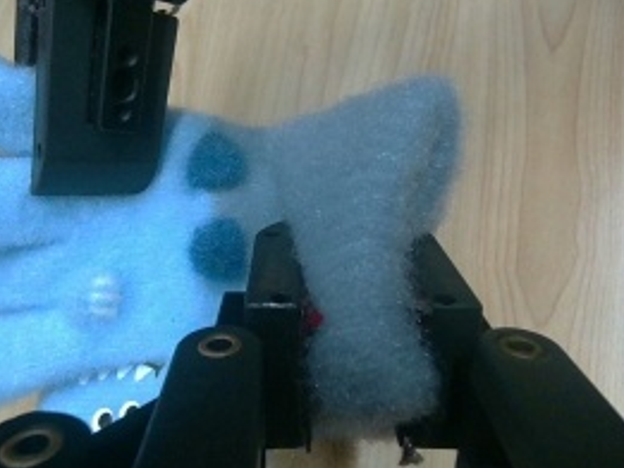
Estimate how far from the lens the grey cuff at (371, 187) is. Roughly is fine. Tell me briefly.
0.09 metres from the camera.

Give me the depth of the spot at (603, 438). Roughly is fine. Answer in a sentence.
The depth is 0.05 metres.

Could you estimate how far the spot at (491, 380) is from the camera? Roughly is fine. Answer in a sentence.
I'd say 0.07 metres.

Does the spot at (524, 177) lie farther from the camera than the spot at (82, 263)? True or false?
true

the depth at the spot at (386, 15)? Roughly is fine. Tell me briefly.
Estimated at 0.29 metres.

